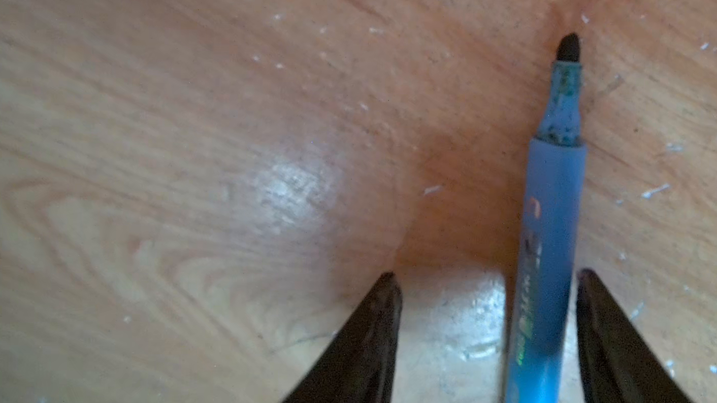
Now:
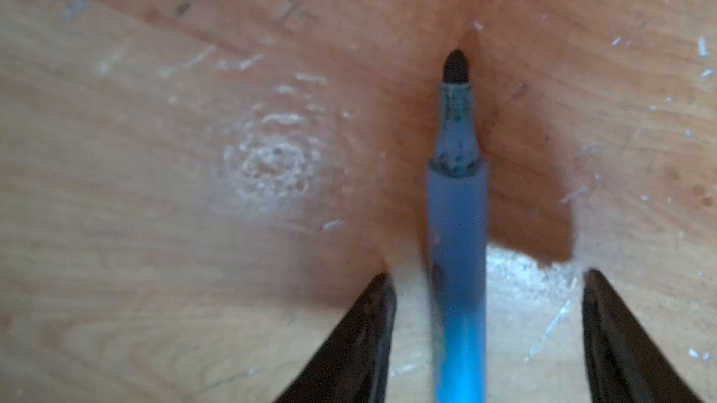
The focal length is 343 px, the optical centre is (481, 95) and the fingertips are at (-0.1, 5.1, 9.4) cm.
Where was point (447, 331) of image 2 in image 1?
[534, 305]
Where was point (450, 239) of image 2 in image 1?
[549, 208]
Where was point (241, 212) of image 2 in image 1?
[356, 166]
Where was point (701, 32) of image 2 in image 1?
out of view
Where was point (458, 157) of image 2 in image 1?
[567, 128]
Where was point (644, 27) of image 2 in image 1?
out of view
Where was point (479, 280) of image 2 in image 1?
[570, 256]
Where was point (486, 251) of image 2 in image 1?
[576, 230]
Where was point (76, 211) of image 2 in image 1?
[220, 147]
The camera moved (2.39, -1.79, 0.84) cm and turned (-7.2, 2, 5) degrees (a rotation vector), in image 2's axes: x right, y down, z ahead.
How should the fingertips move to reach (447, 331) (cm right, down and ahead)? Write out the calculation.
In image 1: (534, 305)
Lens distortion: small
With the camera's turn undone = (534, 305) rotated by (7.2, -2, -5) degrees = (534, 244)
Shift in x = 534 − 447 = 87 px
Pixels from centre = 534 − 481 = 53 px
Depth = (focal length × move right − pixels from centre × move ahead) / shift = (343 × 2.39 − 53 × 0.84) / 87 = (819.77 − 44.52) / 87 = 775.25 / 87 = 8.9 cm
Right of the camera ≈ -0.9 cm
Down from the camera ≈ 5.8 cm
From the fingertips = (right, down, depth) − fingertips = (-0.9, 5.8, 8.9) − (-0.1, 5.1, 9.4) = (-0.8, 0.7, -0.5) cm
Between the fingers? yes
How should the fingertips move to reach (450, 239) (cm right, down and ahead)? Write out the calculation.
In image 1: (549, 208)
Lens distortion: small
With the camera's turn undone = (549, 208) rotated by (7.2, -2, -5) degrees = (542, 156)
Shift in x = 542 − 450 = 92 px
Pixels from centre = 542 − 481 = 61 px
Depth = (focal length × move right − pixels from centre × move ahead) / shift = (343 × 2.39 − 61 × 0.84) / 92 = (819.77 − 51.24) / 92 = 768.53 / 92 = 8.4 cm
Right of the camera ≈ -0.8 cm
Down from the camera ≈ 3.3 cm
From the fingertips = (right, down, depth) − fingertips = (-0.8, 3.3, 8.4) − (-0.1, 5.1, 9.4) = (-0.7, -1.8, -1.0) cm
Between the fingers? no
